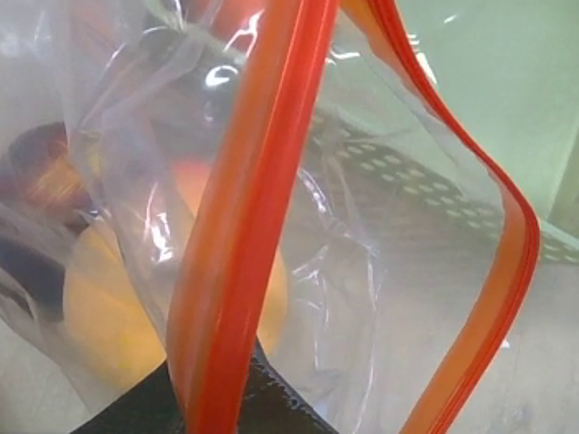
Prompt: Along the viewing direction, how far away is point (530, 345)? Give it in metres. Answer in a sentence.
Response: The z-distance from the camera to point (530, 345) is 0.41 m.

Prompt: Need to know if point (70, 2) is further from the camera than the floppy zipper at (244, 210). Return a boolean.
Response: True

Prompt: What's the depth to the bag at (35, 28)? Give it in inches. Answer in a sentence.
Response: In camera coordinates, the bag at (35, 28) has a depth of 12 in.

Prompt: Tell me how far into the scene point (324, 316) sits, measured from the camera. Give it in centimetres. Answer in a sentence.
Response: The z-distance from the camera to point (324, 316) is 36 cm.

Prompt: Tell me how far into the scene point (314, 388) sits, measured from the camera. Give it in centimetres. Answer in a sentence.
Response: Point (314, 388) is at a depth of 36 cm.

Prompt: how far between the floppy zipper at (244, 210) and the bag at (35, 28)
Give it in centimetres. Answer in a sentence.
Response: distance from the floppy zipper at (244, 210) to the bag at (35, 28) is roughly 29 cm

